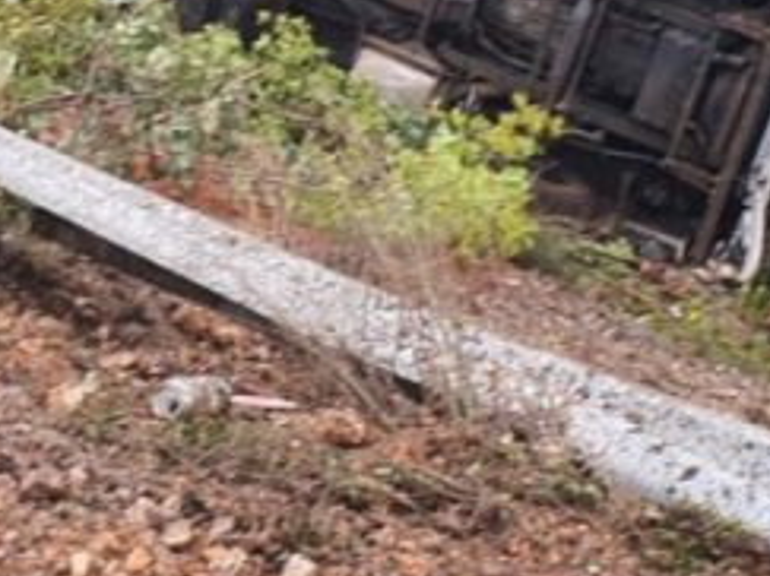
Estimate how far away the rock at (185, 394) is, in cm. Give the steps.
Endpoints: (149, 401), (231, 388)
True span ≈ 17.8 cm
Span in the image = √((231 − 149)² + (401 − 388)²) = 83 px
Focal length ≈ 2110 px
Depth = focal length × true span ÷ span in the image = 2110 × 17.8 ÷ 83 = 452.5 cm
